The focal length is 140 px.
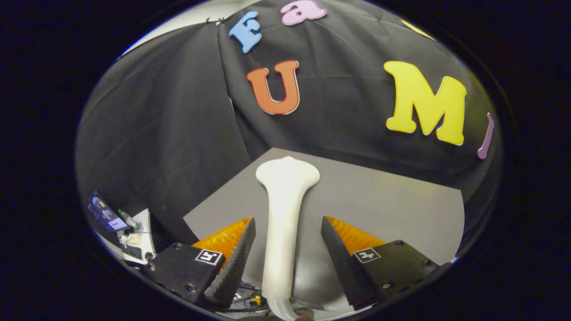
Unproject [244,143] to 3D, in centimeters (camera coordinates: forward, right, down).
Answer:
(86.3, -28.3, -13.6)

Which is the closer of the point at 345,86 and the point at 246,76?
the point at 345,86

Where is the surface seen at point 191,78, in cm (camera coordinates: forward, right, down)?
(46.3, -50.1, -49.4)

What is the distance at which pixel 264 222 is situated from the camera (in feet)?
0.618

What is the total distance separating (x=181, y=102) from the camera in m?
0.497

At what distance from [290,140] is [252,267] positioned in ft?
1.924

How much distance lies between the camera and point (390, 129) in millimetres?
387

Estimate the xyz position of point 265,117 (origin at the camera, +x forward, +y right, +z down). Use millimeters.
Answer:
(627, -112, -242)

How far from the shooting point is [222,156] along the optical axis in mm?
789

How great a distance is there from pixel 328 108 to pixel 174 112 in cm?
71.1

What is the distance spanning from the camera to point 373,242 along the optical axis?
79 millimetres

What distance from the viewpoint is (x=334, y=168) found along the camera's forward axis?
0.266 m

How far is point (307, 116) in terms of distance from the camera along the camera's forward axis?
517 mm

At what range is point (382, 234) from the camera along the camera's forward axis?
13.3 cm

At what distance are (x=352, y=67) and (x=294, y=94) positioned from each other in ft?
0.803

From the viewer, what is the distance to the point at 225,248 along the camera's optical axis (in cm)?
7.8

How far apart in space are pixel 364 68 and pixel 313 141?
390 mm

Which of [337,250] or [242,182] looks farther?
[242,182]

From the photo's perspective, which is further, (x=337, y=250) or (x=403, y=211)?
(x=403, y=211)

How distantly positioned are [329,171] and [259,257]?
0.666ft

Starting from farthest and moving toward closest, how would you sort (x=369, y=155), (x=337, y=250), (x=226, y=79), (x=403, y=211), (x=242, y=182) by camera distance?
(x=226, y=79) → (x=369, y=155) → (x=242, y=182) → (x=403, y=211) → (x=337, y=250)

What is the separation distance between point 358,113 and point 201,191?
0.911m

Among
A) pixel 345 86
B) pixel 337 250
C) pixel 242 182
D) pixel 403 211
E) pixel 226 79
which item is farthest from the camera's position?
pixel 226 79
